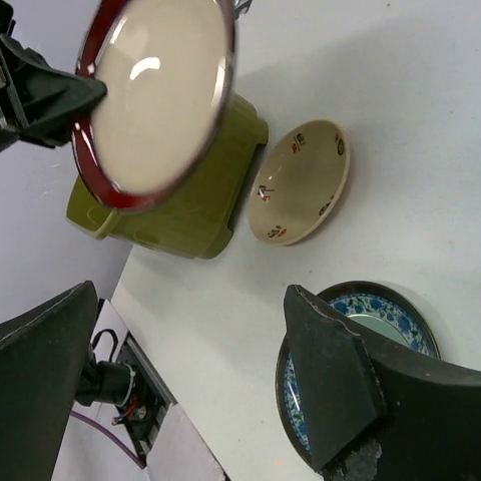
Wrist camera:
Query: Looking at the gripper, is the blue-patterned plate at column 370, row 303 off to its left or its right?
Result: To grasp the blue-patterned plate at column 370, row 303, the jaws have to slide right.
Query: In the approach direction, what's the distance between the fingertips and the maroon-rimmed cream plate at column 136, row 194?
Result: Only counting the approach direction, the maroon-rimmed cream plate at column 136, row 194 is forward of the fingertip plane by 14.2 centimeters.
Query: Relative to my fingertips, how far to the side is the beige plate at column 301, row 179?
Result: In the left-right direction, the beige plate at column 301, row 179 is displaced from the claw by 11.3 centimeters right.
